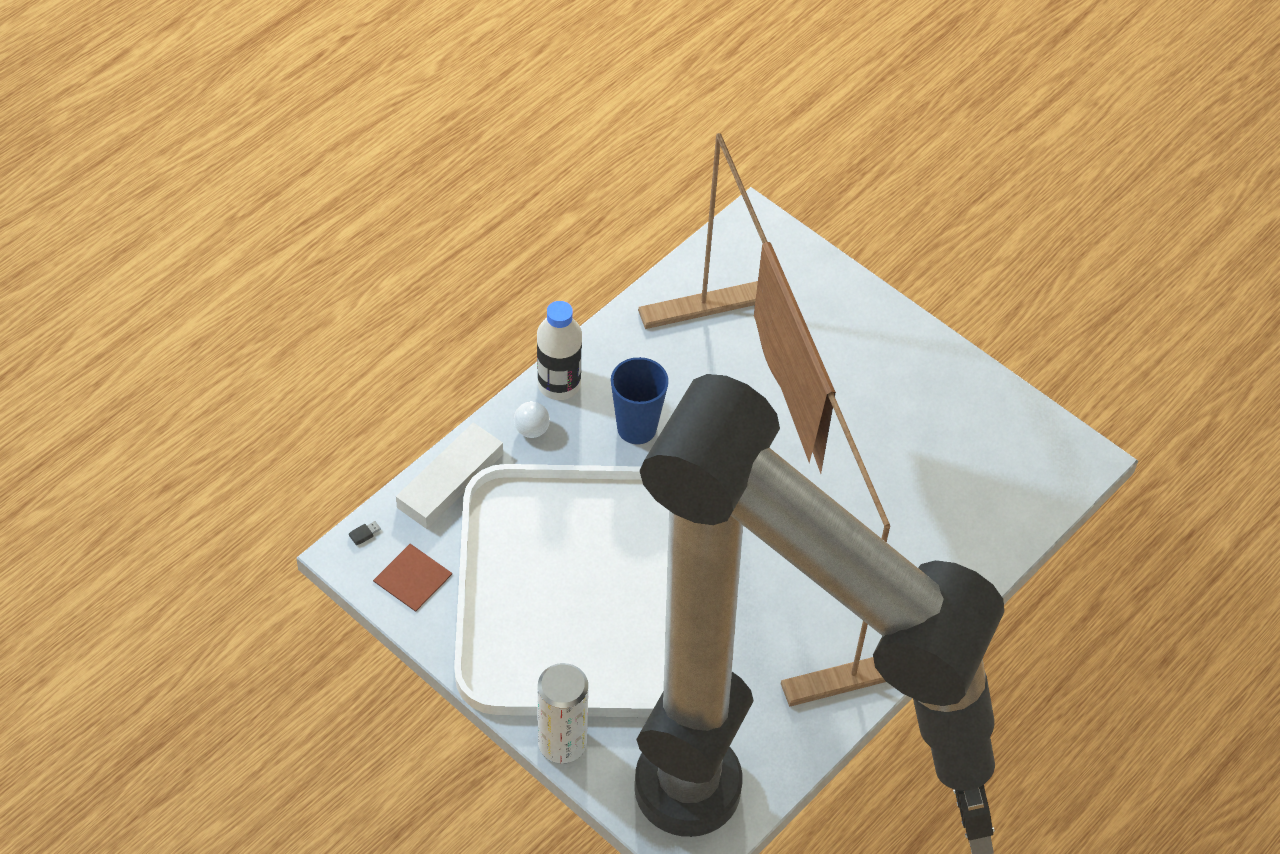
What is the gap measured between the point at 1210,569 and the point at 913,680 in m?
1.584

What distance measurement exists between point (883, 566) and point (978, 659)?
0.124 metres

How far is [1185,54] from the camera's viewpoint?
4074 millimetres

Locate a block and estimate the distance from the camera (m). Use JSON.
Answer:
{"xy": [448, 475], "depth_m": 2.625}

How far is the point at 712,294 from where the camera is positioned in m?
2.810

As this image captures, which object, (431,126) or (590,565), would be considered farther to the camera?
(431,126)

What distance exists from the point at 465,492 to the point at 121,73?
1.669 metres

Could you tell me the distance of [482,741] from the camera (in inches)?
127.22

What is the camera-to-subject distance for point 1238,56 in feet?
13.373

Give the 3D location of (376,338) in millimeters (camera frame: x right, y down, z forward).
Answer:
(-424, -143, 3642)

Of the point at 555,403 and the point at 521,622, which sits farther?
the point at 555,403

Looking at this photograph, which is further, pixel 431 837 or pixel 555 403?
pixel 431 837

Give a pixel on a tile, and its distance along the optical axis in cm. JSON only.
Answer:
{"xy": [412, 577], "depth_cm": 256.9}

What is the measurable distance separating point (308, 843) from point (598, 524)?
2.640 feet

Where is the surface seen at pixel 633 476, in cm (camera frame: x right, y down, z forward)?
(-0.8, 5.8, 265.1)

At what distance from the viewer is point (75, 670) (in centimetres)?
327.5

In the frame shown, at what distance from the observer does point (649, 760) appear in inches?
90.92

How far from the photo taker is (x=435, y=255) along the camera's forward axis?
12.290 feet

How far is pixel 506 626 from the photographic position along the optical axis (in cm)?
253.6
